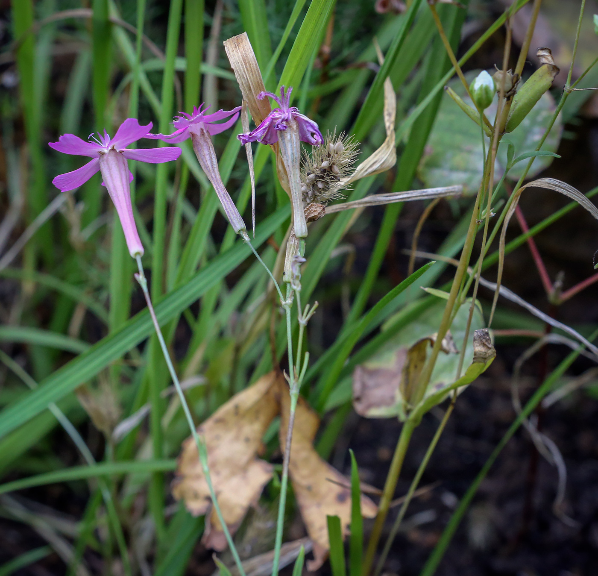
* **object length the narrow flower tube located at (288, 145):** 3 centimetres
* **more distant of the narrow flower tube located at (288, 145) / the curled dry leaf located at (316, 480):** The curled dry leaf
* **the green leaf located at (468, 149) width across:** 5 centimetres
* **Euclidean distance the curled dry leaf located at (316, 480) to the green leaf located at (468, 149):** 13 centimetres
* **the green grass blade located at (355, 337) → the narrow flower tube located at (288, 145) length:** 7 centimetres
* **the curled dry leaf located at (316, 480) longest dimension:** 6 centimetres
